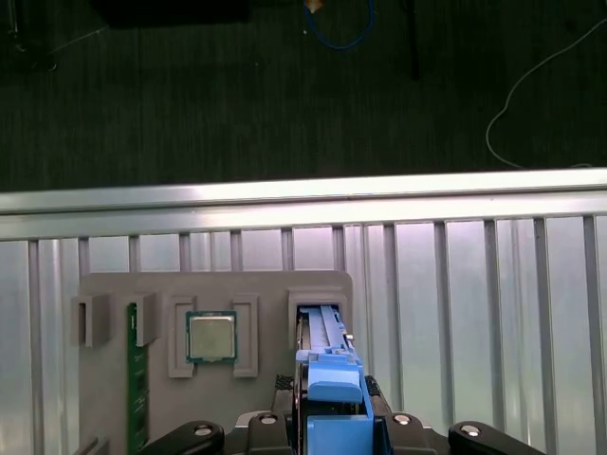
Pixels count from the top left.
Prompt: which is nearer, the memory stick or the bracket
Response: Of the memory stick and the bracket, the shallower in depth is the bracket.

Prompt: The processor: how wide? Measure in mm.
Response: The physical width of the processor comes out to 36 millimeters.

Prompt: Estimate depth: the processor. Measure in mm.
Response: Along the camera's viewing axis, the processor is 268 millimeters out.

